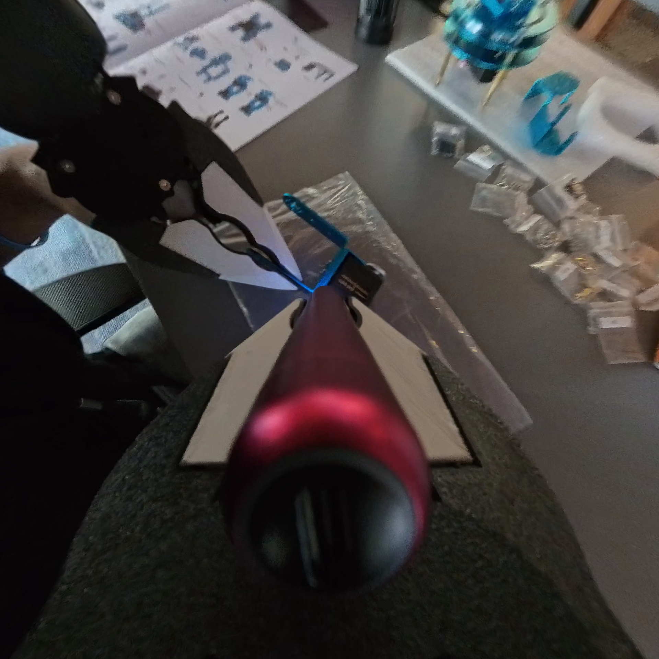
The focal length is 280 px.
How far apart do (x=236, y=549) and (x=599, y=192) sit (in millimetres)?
487

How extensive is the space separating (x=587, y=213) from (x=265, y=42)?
47.8 centimetres

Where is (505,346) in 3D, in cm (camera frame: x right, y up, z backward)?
(16.4, -1.6, -25.8)

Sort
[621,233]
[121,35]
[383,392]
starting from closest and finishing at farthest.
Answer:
1. [383,392]
2. [621,233]
3. [121,35]

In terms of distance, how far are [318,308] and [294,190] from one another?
252mm

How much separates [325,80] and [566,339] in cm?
43.1

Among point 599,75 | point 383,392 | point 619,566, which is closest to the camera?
point 383,392

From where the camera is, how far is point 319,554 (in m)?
0.045

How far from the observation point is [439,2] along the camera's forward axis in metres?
0.461

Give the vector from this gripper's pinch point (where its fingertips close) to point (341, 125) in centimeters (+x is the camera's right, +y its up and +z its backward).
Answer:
(1.6, 24.1, -19.5)

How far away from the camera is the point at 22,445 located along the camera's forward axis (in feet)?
0.541

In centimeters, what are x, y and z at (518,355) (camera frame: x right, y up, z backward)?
(17.4, -2.4, -25.5)

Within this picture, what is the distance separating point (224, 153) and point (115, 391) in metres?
0.226

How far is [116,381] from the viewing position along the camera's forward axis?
0.272 metres

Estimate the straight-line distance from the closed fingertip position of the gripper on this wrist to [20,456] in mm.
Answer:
201

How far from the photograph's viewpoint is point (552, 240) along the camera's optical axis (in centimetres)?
29.9

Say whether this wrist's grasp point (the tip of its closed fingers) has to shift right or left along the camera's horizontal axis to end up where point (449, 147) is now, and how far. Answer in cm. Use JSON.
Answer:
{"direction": "right", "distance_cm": 14.8}

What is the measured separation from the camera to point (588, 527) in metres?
0.210

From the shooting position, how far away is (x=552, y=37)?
16.98 inches

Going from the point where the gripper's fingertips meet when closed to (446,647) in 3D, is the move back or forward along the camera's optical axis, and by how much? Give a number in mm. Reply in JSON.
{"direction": "back", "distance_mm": 115}

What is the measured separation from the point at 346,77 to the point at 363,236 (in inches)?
10.38

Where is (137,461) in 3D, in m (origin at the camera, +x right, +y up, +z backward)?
(-0.044, -0.030, -0.063)

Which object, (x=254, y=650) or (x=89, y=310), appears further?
(x=89, y=310)

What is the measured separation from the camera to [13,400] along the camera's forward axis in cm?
17.0

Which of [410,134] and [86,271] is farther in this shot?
[86,271]

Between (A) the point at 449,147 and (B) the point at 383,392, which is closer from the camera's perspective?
(B) the point at 383,392

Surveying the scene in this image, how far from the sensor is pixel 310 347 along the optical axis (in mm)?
70
